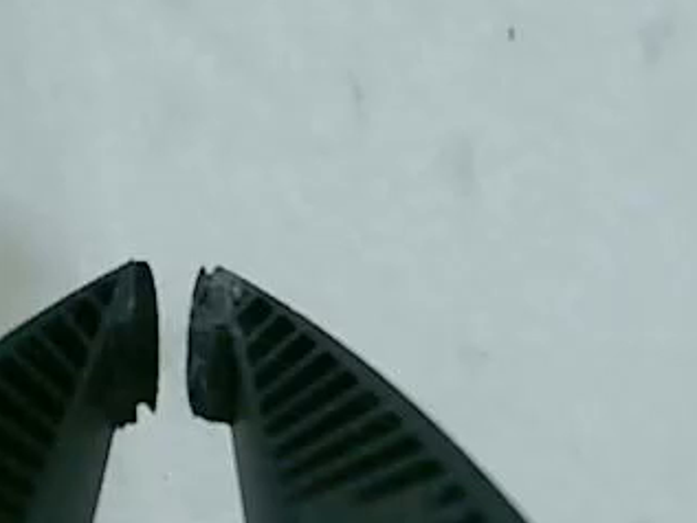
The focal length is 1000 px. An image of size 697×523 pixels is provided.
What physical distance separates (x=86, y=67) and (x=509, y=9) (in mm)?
80

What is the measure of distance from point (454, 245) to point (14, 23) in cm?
8.3

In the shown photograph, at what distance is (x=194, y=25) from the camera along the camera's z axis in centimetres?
15.7

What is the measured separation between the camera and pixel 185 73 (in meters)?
0.156

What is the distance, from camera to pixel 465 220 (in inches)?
7.04

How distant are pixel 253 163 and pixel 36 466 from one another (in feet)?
0.251

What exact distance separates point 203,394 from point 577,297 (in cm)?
8.9

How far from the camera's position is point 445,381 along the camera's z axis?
0.573ft

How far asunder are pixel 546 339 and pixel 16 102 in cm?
10.0

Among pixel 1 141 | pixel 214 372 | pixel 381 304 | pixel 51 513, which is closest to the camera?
pixel 51 513

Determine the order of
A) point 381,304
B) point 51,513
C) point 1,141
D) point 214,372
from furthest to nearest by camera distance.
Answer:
point 381,304, point 1,141, point 214,372, point 51,513

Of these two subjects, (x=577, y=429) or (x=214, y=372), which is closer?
(x=214, y=372)

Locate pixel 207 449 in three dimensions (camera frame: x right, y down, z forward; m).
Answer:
(-0.021, 0.029, 0.153)

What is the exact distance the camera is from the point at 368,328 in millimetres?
169

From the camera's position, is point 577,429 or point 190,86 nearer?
point 190,86

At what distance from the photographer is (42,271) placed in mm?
144

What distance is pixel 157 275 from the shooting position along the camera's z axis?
0.151m

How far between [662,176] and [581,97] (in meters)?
0.022

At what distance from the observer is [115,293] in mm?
125

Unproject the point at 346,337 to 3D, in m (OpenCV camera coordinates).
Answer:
(0.000, 0.012, 0.167)

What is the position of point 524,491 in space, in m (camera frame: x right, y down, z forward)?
(0.029, 0.039, 0.181)

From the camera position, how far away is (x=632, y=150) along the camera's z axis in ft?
0.646

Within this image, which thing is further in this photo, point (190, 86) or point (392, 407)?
point (190, 86)
